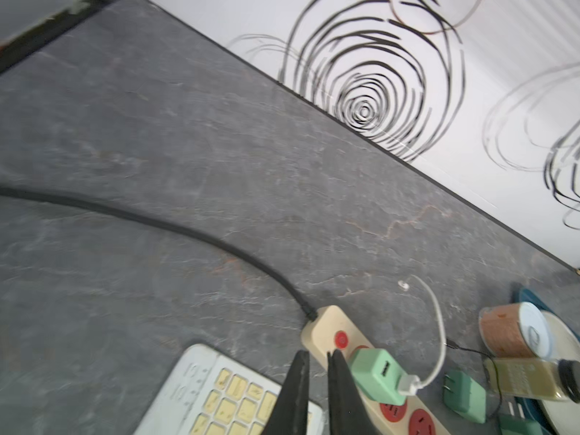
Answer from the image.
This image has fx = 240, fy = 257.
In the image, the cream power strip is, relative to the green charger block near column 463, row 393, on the left.
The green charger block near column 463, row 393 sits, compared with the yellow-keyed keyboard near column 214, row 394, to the right in the photo.
